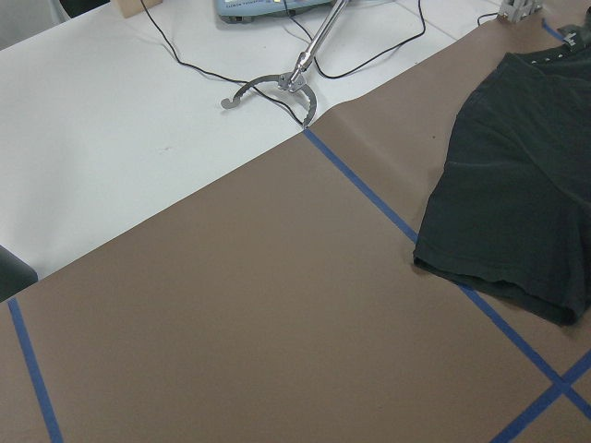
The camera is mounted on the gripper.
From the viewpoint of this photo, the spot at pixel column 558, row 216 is 47 centimeters away.
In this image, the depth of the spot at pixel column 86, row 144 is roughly 73 centimeters.
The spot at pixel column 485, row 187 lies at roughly 50 centimeters from the camera.
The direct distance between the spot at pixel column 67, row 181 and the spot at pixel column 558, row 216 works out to 69 centimeters.
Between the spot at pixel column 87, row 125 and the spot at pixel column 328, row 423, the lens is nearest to the spot at pixel column 328, row 423.
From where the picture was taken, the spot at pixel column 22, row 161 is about 72 centimeters away.
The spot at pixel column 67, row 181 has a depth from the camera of 69 centimeters.
